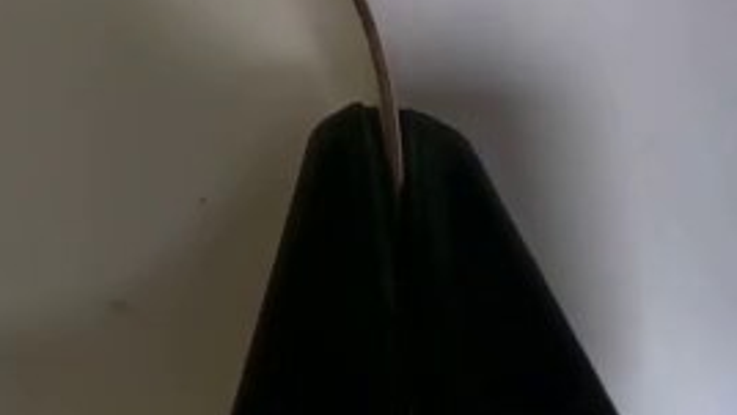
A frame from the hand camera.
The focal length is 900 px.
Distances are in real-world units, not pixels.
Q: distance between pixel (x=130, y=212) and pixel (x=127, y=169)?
0.9 cm.
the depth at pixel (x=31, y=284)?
17.4 cm.
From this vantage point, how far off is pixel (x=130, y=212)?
17.3 cm.
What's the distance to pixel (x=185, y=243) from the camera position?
17.1 cm.
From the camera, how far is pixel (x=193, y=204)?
17.0 cm.
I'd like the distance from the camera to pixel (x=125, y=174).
17.3 cm.
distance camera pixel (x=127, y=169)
17.3 cm.
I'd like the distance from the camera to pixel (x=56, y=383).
17.4 cm.
